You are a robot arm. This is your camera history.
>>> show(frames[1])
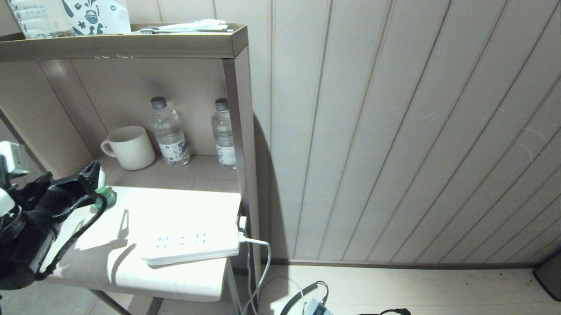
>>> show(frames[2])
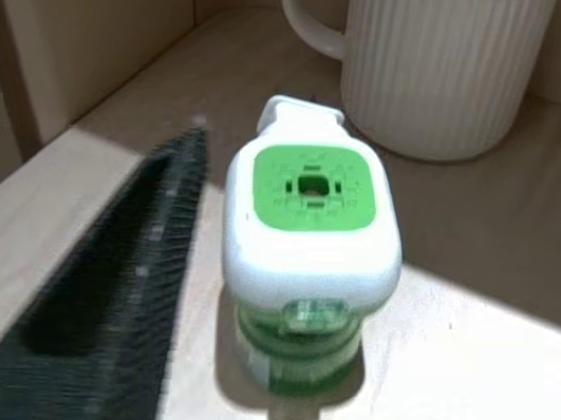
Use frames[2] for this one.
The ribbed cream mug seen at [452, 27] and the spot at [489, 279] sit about 106mm from each other.
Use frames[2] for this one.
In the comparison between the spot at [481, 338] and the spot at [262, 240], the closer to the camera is the spot at [262, 240].
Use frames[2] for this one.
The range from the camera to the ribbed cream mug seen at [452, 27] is 278mm.
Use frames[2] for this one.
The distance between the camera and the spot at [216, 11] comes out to 410mm.
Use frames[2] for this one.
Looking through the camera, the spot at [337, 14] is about 372mm away.
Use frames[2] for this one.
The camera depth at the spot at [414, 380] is 249mm.
